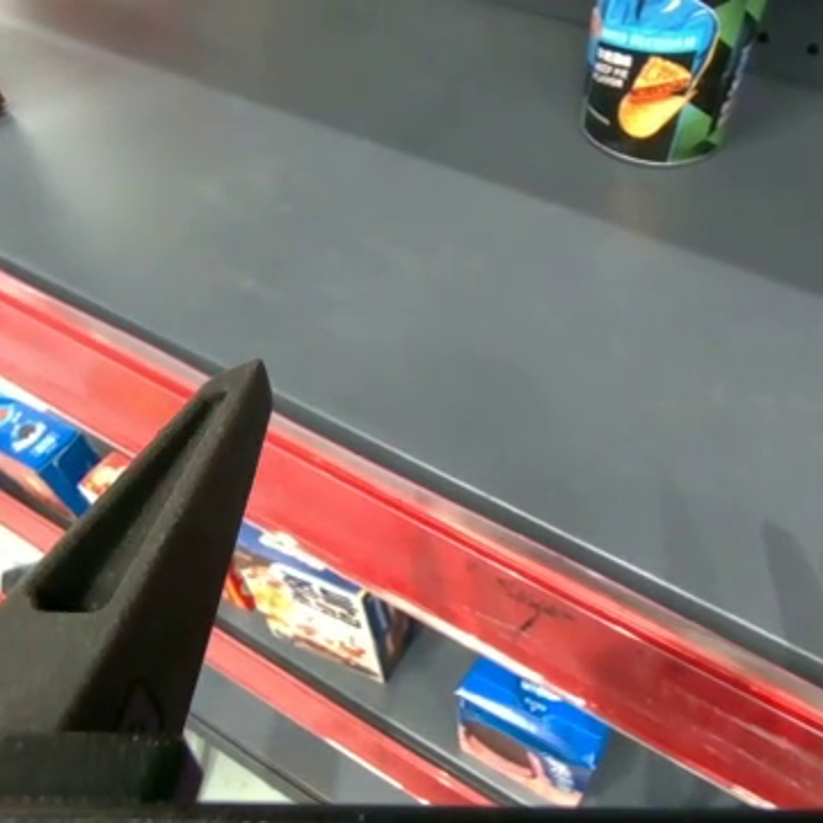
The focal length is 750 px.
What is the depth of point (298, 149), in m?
0.315
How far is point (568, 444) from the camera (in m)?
0.238
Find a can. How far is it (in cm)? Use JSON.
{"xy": [666, 44], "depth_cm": 30.6}
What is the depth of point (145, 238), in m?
0.283
